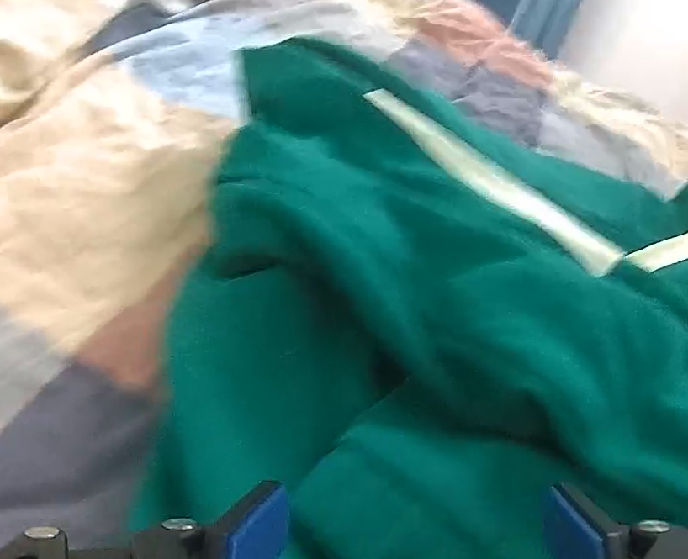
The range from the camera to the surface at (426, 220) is three hundred fifteen millimetres.
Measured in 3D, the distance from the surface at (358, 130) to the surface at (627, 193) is two hundred forty-four millimetres.
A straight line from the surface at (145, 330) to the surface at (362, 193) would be one hundred thirty-four millimetres long.
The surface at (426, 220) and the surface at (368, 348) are seventy-two millimetres apart.
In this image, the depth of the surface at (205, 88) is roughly five hundred twenty-nine millimetres.
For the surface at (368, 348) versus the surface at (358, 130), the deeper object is the surface at (358, 130).
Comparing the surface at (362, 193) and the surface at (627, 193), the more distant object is the surface at (627, 193).
